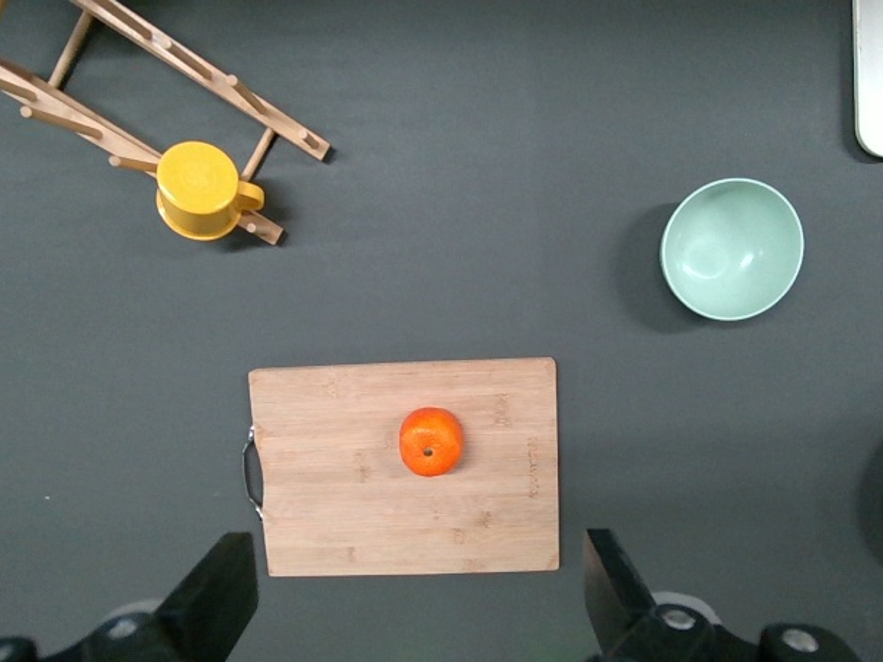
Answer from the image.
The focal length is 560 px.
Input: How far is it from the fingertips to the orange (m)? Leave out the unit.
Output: 0.390
